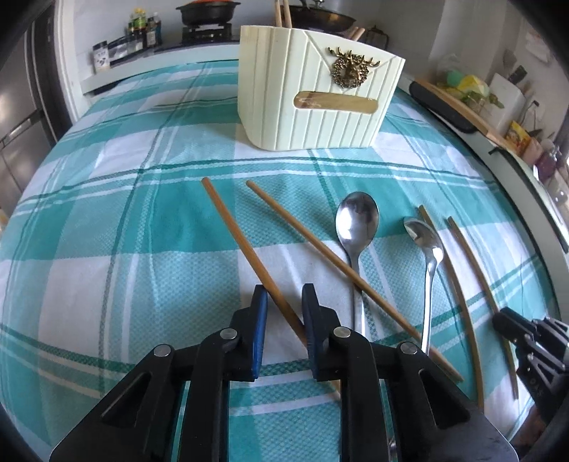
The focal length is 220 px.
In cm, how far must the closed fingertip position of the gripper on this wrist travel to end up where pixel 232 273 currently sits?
3.3

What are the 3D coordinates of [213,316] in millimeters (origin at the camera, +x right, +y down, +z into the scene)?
(-40, 46, 115)

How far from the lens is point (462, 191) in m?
0.229

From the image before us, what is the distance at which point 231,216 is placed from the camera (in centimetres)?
15.4

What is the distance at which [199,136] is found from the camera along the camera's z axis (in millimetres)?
213

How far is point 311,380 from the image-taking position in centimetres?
9.9

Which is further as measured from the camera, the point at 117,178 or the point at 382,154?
the point at 382,154

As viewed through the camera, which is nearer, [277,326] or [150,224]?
[277,326]

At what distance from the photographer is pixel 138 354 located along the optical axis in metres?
0.093

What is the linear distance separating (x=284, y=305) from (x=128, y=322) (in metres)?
0.098

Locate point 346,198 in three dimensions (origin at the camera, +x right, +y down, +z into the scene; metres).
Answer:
(0.046, -0.026, 0.152)

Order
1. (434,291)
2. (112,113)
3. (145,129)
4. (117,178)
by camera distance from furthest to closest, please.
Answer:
1. (112,113)
2. (145,129)
3. (117,178)
4. (434,291)

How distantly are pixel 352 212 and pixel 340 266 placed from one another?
0.039 metres

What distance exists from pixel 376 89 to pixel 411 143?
0.144 meters

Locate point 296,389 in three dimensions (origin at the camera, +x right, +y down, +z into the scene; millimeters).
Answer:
(7, 82, 96)

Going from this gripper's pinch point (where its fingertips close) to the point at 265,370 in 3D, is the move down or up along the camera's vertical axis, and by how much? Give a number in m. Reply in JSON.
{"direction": "down", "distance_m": 0.037}

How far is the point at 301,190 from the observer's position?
0.179 meters

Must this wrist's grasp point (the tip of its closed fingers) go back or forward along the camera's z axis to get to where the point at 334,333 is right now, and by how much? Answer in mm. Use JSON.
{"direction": "back", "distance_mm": 52}

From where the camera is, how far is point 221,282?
127 mm

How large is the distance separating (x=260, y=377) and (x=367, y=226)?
12.0 centimetres

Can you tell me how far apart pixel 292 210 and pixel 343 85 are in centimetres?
12.5

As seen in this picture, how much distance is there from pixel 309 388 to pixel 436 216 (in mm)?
201

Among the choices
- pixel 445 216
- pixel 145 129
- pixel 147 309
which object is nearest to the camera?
pixel 147 309

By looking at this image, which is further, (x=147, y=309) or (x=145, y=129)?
(x=145, y=129)

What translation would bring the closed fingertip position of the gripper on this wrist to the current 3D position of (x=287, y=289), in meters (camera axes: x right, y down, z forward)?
(0.003, -0.002, -0.001)

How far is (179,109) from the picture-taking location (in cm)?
25.4

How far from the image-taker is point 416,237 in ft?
0.536
